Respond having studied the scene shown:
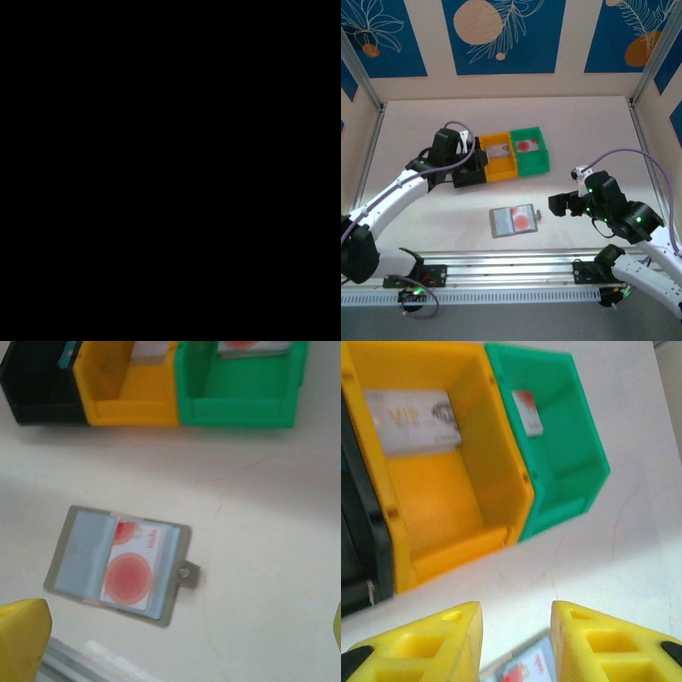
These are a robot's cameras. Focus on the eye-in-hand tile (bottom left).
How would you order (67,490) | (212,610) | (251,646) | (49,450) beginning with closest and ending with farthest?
(251,646) < (212,610) < (67,490) < (49,450)

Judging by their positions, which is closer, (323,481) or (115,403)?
(323,481)

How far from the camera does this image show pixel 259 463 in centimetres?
30.3

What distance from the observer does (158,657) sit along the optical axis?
0.912ft

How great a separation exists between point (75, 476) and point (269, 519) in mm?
249

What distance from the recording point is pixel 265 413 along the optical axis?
27.9 centimetres

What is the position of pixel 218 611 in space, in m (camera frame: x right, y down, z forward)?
(0.046, 0.095, 0.272)

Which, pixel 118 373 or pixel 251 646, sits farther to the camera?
pixel 118 373

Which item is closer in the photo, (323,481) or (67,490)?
(323,481)

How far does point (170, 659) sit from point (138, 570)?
0.296 feet

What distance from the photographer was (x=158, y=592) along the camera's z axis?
289 millimetres

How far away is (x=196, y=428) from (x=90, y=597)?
0.746ft

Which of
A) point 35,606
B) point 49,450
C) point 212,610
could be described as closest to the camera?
point 35,606

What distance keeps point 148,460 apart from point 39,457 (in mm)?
171

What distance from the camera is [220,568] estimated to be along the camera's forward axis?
0.284 m

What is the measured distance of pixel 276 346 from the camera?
1.075 ft

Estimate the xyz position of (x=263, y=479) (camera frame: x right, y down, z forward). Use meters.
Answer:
(0.097, -0.033, 0.296)

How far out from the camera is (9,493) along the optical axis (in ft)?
1.355

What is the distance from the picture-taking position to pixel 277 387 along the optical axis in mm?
320

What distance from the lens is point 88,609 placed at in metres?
0.319

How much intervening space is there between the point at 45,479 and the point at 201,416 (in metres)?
0.230

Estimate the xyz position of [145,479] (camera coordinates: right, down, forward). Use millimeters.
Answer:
(-29, -38, 345)

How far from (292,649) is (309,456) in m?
0.186
